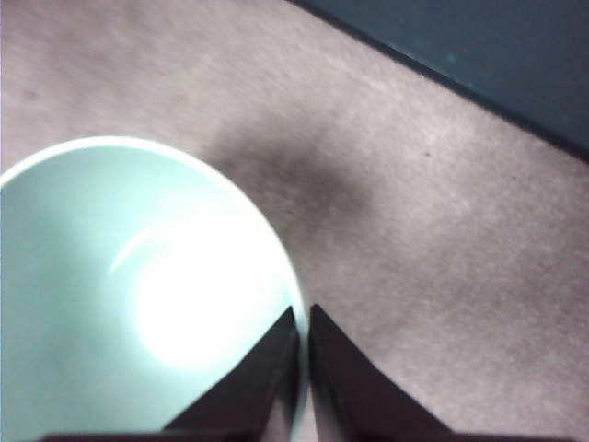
quick q: the surface at (434, 346) farther from cam than the surface at (213, 145)? Yes or no?
no
Let me know the depth of the surface at (335, 172). Measure in inches. Round it.
roughly 7 in
is the bowl at pixel (121, 295) further away than 10 in from cam
Yes or no?
no
